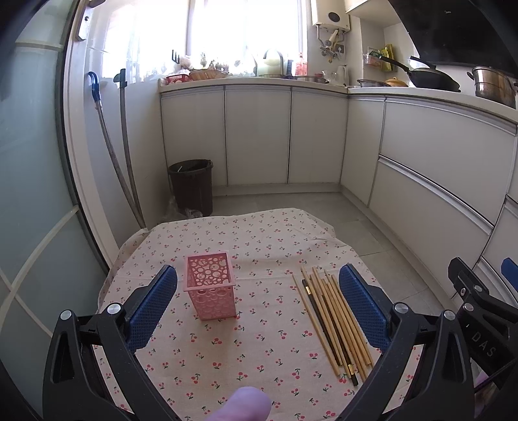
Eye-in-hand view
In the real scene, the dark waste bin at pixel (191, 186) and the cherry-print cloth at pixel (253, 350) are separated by 87.5 centimetres, point to point.
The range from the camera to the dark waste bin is 99.0 centimetres.
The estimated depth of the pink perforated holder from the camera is 26.6 centimetres.
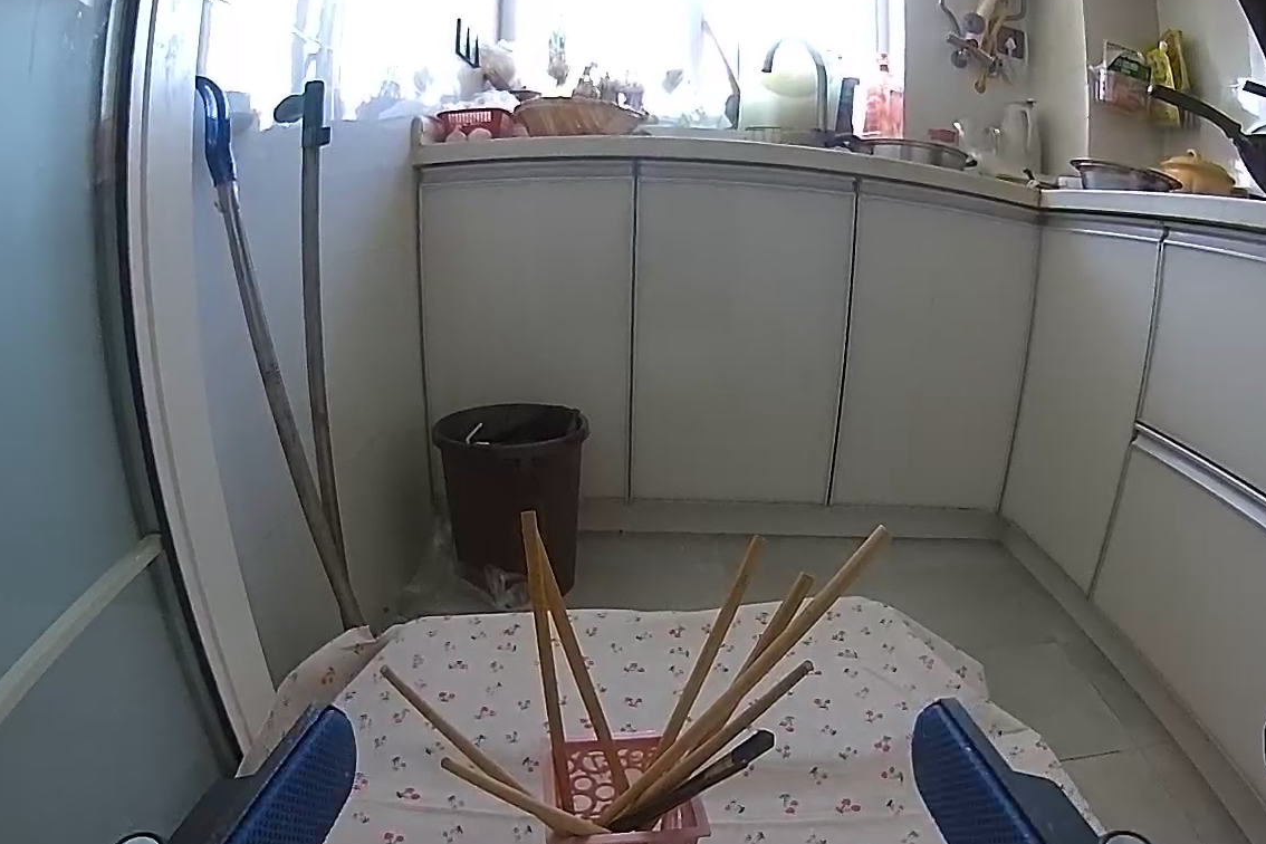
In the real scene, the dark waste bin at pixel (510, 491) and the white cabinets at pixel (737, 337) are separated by 51.1 centimetres, point to point.
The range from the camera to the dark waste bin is 105.3 centimetres.
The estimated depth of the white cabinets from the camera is 123.2 centimetres.
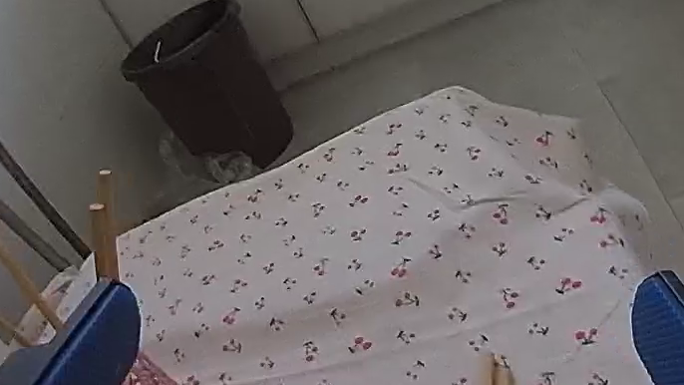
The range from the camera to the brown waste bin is 105.8 centimetres.
